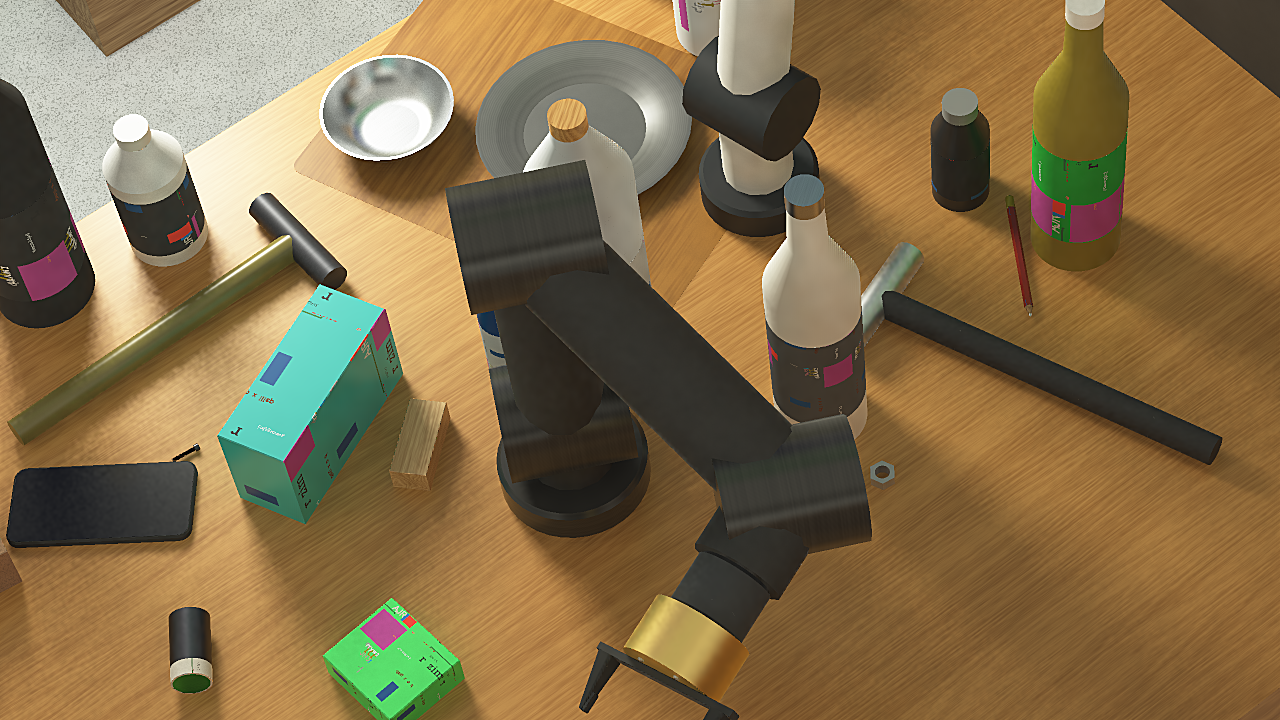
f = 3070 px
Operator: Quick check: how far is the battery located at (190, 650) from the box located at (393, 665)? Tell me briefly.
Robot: 0.16 m or so.
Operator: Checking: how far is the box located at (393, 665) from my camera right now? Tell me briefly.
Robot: It's 2.40 m away.
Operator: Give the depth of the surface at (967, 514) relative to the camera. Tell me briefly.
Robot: 2.46 m.
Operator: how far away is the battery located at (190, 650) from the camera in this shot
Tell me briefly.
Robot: Its depth is about 2.42 m.
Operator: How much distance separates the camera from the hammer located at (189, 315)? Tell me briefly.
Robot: 2.62 m.
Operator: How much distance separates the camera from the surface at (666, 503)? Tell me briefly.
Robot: Around 2.49 m.
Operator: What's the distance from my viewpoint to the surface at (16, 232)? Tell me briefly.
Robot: Close to 2.54 m.
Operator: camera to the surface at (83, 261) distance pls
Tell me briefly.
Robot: It's 2.64 m away.
